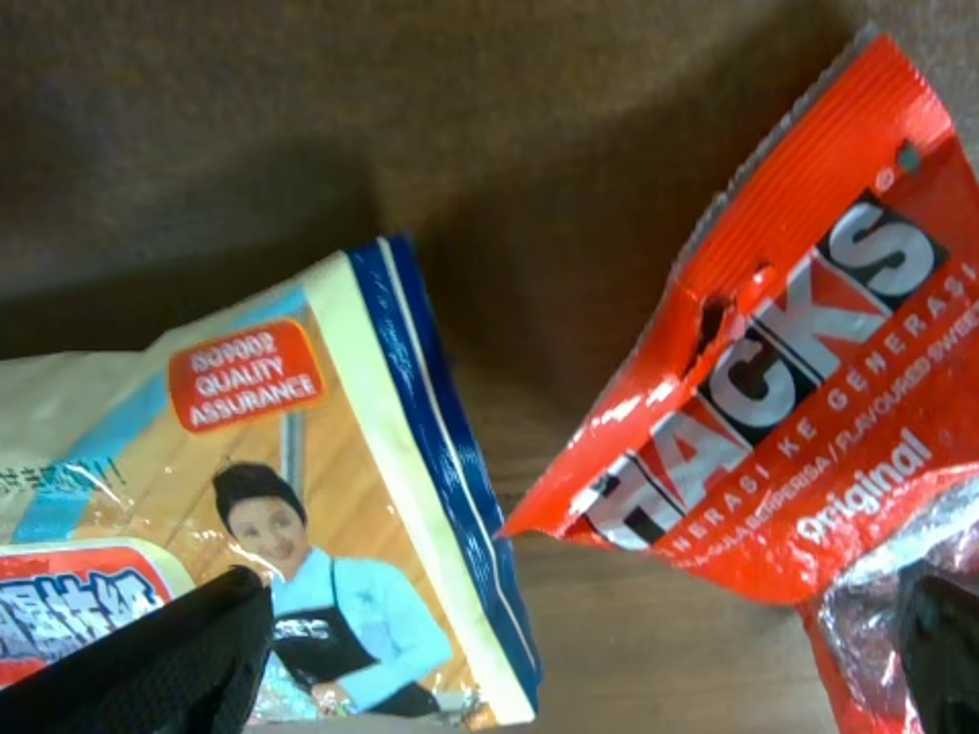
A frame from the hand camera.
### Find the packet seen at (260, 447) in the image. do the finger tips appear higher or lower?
In the image, the finger tips appear lower than the packet seen at (260, 447).

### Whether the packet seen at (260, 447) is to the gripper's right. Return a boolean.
False

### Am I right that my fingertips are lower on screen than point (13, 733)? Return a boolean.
False.

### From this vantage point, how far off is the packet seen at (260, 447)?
Its depth is about 13.3 cm.

